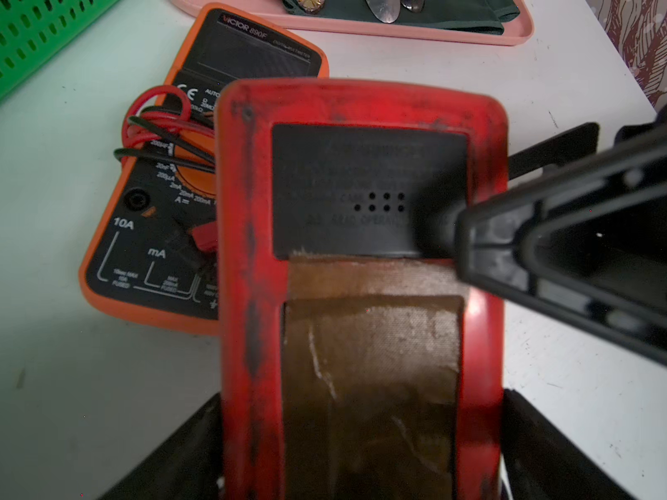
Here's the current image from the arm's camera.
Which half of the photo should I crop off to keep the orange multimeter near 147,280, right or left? Right.
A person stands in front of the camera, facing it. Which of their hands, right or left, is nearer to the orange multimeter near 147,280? Right.
